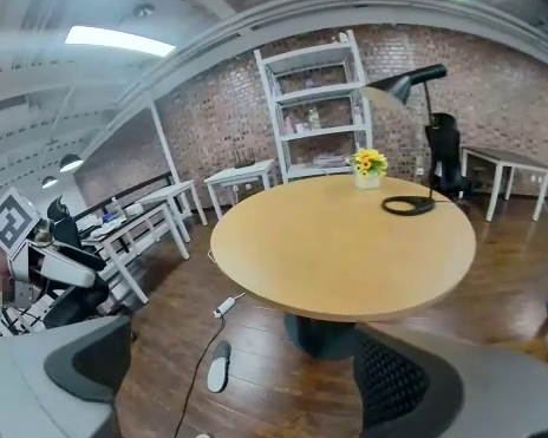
In camera coordinates, the slipper at (x=217, y=366) has a depth of 3.0 feet.
The distance between the lens and point (x=229, y=133) is 10.2 feet.
A string stretched from point (x=229, y=133) to the slipper at (x=217, y=366) would measure 11.2 feet.
The bench pedestal at (x=323, y=335) has a depth from the camera of 3.5 feet.
The distance between the lens and point (x=82, y=216) is 5.7 feet.
The range from the camera to point (x=89, y=172) is 13.9 feet.
Seen from the camera, point (x=137, y=97) lies at a depth of 9.3 feet.
